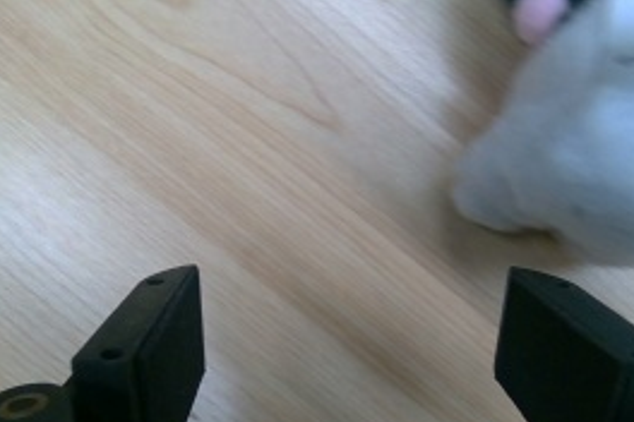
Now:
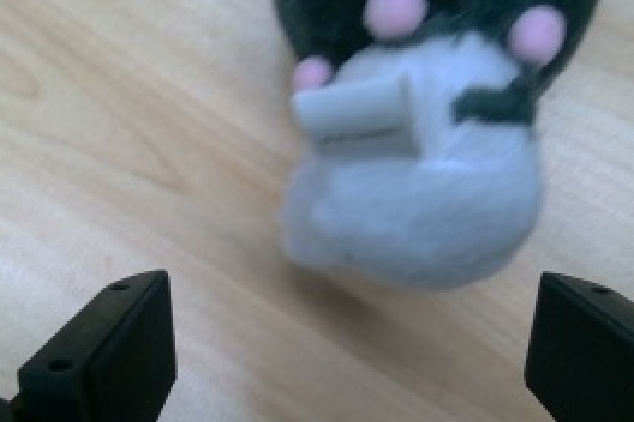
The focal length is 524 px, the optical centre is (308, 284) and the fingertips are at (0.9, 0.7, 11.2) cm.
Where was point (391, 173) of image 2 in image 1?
out of view
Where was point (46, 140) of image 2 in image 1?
[191, 55]
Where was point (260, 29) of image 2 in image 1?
out of view
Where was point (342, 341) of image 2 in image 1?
[489, 314]
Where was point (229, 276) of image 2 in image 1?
[377, 230]
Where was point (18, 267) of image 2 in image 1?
[145, 193]
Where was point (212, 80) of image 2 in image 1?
[385, 12]
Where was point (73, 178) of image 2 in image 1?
[216, 101]
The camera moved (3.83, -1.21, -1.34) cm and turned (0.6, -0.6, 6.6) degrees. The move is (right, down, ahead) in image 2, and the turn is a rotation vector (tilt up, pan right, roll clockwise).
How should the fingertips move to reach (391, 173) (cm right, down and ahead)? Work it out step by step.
Match in image 1: out of view, so can't triangulate
Depth ~ 9.0 cm
Right of the camera = (x - centre x) * depth / focal length = (391 - 308) * 9.0 / 524 = 1.4 cm
Down from the camera = (y - centre y) * depth / focal length = (173 - 284) * 9.0 / 524 = -1.9 cm
Offset = (right, down, depth) - fingertips = (1.4, -1.9, 9.0) - (0.9, 0.7, 11.2) = (0.5, -2.6, -2.2) cm
Would the fingertips close on that exact spot? no
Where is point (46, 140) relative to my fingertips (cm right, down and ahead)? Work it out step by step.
Match in image 1: (191, 55)
Lens distortion: small
Without the rotation = (191, 55) rotated by (-0.6, 0.6, -6.6) degrees = (172, 77)
Shift in x = 172 - 46 = 126 px
Pixels from centre = 172 - 308 = -136 px
Depth = (focal length * move right - pixels from centre * move ahead) / shift = (524 * 3.83 - (-136) * (-1.34)) / 126 = (2006.92 - 182.24) / 126 = 1824.68 / 126 = 14.5 cm
Right of the camera = (x - centre x) * depth / focal length = (46 - 308) * 14.5 / 524 = -7.2 cm
Down from the camera = (y - centre y) * depth / focal length = (140 - 284) * 14.5 / 524 = -4.0 cm
Offset = (right, down, depth) - fingertips = (-7.2, -4.0, 14.5) - (0.9, 0.7, 11.2) = (-8.1, -4.7, 3.3) cm
Would the fingertips close on that exact spot? no
